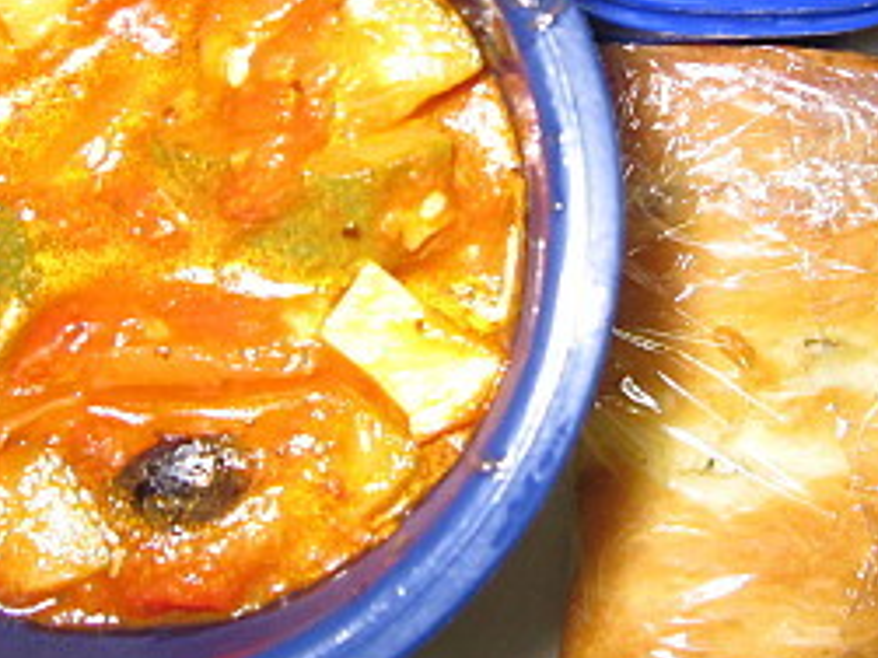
1. The spot at (1,89) is how far from the camera? (in millimeters) Tell me briefly.
About 306 mm from the camera.
2. What's the distance from my viewpoint to the black olive? (in millimeters) Tell me briefly.
Maybe 296 mm.
3. distance camera the spot at (540,15)
(in millimeters) Answer in a sentence.
Its depth is about 297 mm.
4. Depth of the spot at (564,106) from the viewer? (in millimeters) Answer in a sentence.
Its depth is about 296 mm.
5. Estimate the real-world distance between the spot at (1,89) and the black olive located at (187,481). (in millimeters) Tell me briefly.
approx 60 mm
6. Compute the depth of the spot at (337,344) in camera coordinates. (in millimeters) Tell me briefly.
Looks like 298 mm.
